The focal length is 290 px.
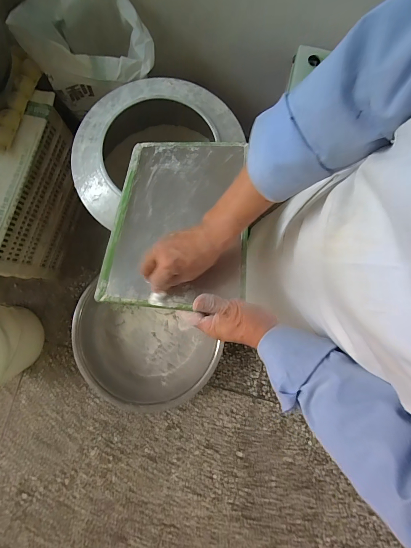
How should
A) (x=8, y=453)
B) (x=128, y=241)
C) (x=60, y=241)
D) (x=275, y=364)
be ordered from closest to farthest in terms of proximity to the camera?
(x=275, y=364), (x=128, y=241), (x=60, y=241), (x=8, y=453)

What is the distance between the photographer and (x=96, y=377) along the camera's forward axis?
3.654 ft

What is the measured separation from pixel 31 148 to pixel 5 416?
1.040m

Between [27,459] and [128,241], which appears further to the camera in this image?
[27,459]

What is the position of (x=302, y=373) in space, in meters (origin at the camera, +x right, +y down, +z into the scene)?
(0.105, 0.106, 0.361)

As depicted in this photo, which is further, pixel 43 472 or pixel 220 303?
pixel 43 472

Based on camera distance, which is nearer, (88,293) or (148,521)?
(88,293)

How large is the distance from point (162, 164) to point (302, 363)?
0.401 metres

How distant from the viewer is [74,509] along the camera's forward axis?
1189 millimetres

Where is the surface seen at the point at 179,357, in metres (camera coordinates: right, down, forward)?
(-0.126, 0.331, 1.284)

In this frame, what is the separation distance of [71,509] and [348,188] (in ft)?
4.816

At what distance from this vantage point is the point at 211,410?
1.266 meters

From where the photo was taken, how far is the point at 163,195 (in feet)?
1.648

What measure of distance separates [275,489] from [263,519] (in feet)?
0.370

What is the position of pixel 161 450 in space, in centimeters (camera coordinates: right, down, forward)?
(-18.8, 66.5, 123.5)

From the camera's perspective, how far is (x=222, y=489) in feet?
4.095

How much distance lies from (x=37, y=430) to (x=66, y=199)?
89.3 cm

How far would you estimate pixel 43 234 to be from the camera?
908mm

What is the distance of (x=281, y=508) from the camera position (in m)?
1.266

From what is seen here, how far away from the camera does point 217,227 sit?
37.0cm

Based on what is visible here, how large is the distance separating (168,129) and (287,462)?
1.303 meters

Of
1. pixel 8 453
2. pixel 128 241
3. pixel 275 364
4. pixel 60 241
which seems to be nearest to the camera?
pixel 275 364

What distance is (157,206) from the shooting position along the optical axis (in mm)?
496
